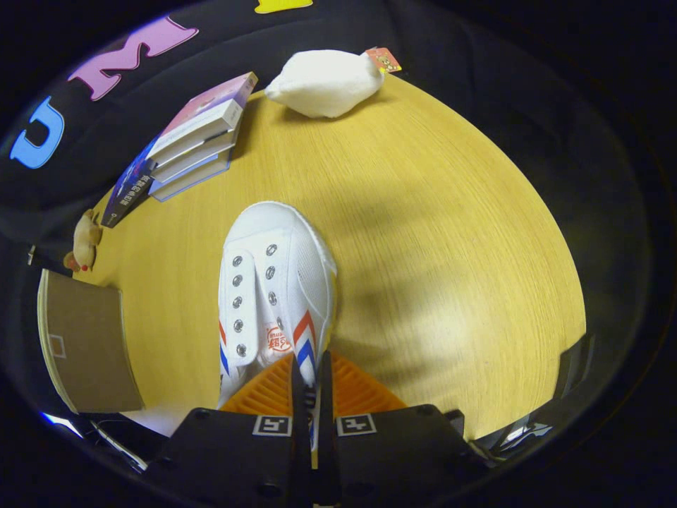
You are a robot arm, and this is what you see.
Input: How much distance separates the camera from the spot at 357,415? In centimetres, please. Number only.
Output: 6.5
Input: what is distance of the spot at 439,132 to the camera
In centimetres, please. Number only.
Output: 23.7
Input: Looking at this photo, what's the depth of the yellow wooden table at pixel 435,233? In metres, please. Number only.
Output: 0.196
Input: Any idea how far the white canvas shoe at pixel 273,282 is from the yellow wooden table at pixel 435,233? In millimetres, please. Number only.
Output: 146
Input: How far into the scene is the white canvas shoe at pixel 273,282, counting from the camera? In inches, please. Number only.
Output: 5.8
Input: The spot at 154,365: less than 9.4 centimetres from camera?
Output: no
